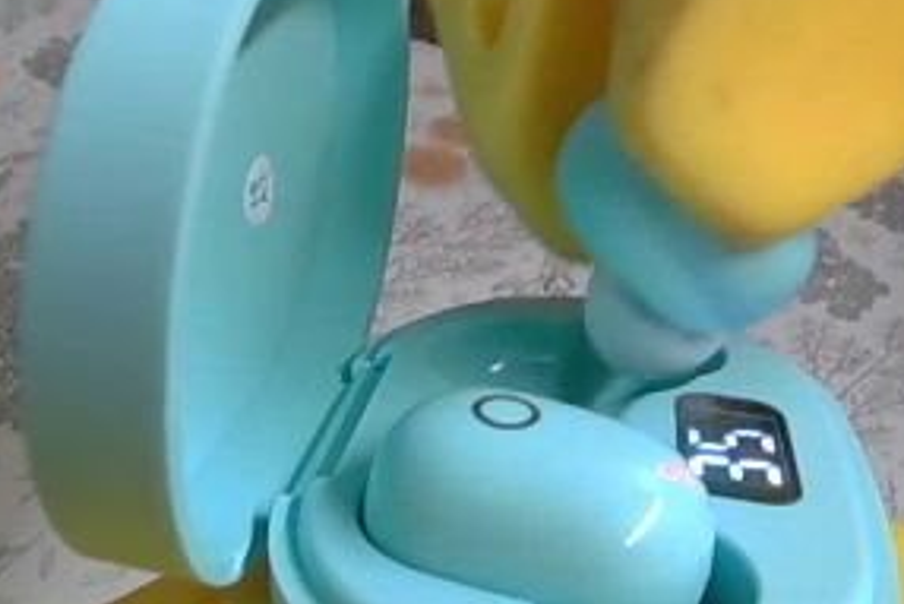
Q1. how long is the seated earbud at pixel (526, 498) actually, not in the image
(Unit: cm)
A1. close to 2.0 cm

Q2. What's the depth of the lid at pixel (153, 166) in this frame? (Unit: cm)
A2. About 5.7 cm.

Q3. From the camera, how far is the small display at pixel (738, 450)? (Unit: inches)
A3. 3.4 in.

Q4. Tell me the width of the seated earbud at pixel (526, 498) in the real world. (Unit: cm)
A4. Roughly 1.2 cm.

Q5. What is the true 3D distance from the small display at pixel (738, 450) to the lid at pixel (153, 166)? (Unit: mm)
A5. approx 47 mm

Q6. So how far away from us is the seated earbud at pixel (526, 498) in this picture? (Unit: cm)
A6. Roughly 6.8 cm.

